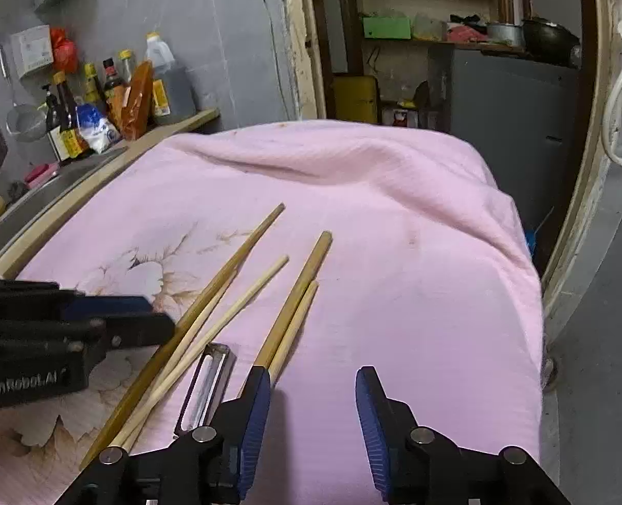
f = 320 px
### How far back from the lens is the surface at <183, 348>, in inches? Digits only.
6

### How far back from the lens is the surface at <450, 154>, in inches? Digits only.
12

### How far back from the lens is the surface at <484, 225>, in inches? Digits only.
7

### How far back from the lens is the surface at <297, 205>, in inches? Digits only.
10

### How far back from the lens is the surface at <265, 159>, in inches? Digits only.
12

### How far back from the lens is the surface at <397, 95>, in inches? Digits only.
65

